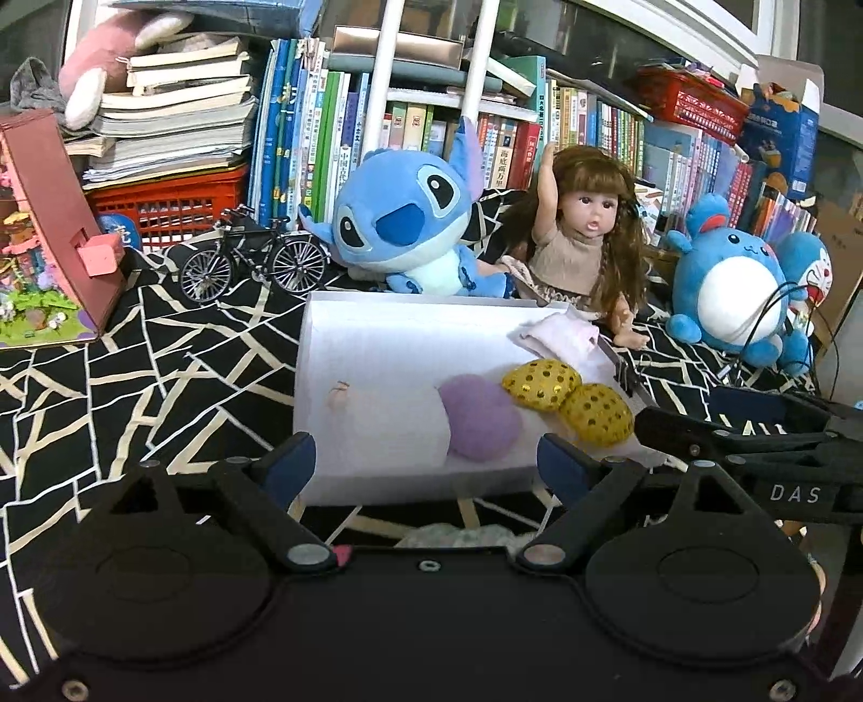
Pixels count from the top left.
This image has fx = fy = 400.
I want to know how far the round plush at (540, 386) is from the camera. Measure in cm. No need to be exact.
30 cm

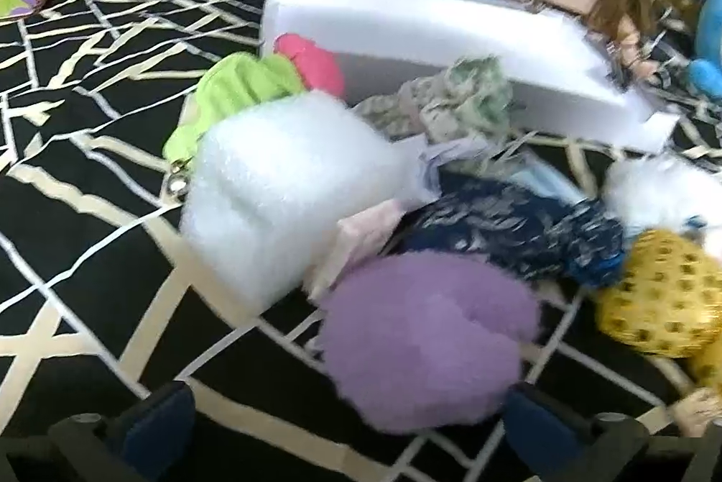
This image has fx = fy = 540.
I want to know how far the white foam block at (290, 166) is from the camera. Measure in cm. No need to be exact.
16 cm

